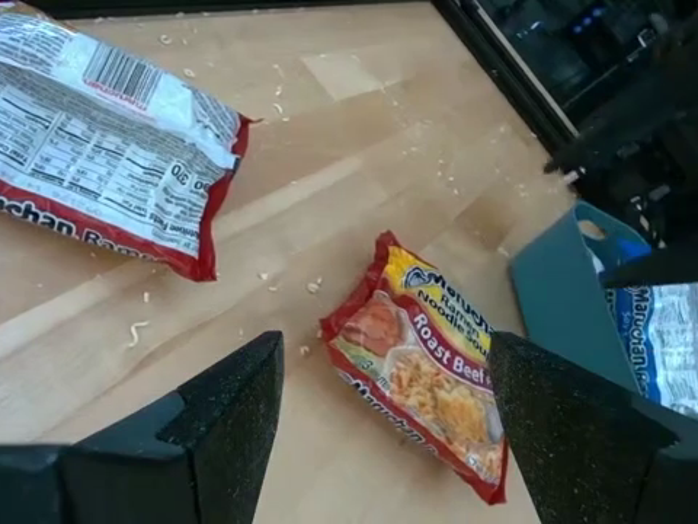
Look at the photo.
[INFO] depth at the spot at (229, 216): 28.0 cm.
[INFO] point-to-point distance the spot at (229, 216)–the spot at (307, 332): 8.3 cm.
[INFO] the spot at (384, 323) distance to camera: 27.0 cm.
[INFO] nearer to lens (the spot at (9, 108) / the spot at (343, 216)): The spot at (9, 108).
[INFO] farther from lens, the spot at (170, 345) or the spot at (307, 332): The spot at (307, 332).
[INFO] measured depth of the spot at (108, 92): 21.8 cm.
[INFO] Euclidean the spot at (384, 323)–the spot at (108, 92): 18.3 cm.
